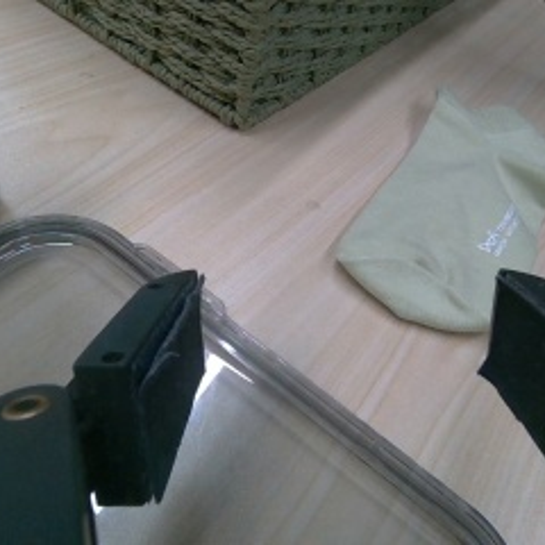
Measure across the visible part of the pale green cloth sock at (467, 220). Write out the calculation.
Physical span ≈ 7.7 cm
Edges: (395, 171), (532, 265)
Span in the image = √((532 - 395)² + (265 - 171)²) = 166 px
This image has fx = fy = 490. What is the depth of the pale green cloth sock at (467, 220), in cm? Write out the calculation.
Depth = focal length × physical span / span in the image = 490 × 7.7 / 166 = 22.7 cm
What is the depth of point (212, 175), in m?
0.212
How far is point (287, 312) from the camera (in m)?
0.179
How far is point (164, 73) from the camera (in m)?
0.237
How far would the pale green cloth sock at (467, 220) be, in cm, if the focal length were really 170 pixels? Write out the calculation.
Depth = focal length × physical span / span in the image = 170 × 7.7 / 166 = 7.9 cm
